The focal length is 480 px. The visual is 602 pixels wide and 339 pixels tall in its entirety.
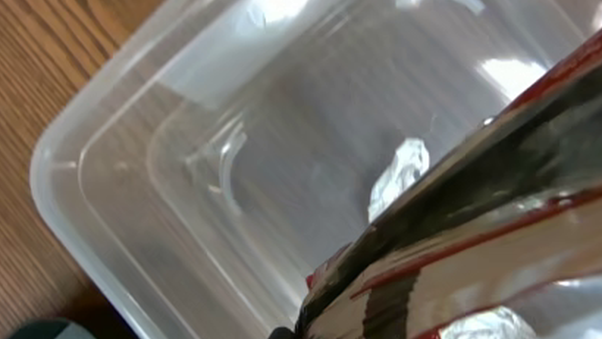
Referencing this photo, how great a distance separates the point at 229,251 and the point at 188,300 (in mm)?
32

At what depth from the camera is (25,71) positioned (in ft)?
0.78

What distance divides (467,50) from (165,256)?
0.17 metres

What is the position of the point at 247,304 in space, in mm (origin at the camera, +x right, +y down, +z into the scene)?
(-26, 66, 230)

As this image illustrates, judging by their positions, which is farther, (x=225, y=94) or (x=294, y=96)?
(x=294, y=96)

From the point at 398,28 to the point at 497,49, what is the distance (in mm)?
46

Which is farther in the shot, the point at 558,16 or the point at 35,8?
the point at 35,8

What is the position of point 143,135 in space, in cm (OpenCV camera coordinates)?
(-7.6, -1.6, 23.0)

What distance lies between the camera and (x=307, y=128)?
0.742 ft

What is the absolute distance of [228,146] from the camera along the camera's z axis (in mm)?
229

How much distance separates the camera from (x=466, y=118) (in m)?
0.22

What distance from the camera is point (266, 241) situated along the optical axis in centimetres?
22.9

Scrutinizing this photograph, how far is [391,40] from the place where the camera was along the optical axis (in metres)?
0.22

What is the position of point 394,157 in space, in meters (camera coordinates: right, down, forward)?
(0.044, -0.005, 0.223)

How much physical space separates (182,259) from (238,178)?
48 mm

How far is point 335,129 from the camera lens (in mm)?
225

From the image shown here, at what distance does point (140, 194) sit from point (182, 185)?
0.02m

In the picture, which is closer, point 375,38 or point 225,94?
point 225,94

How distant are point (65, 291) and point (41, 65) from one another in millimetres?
114

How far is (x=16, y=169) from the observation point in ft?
0.79

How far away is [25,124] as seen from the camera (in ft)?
0.79
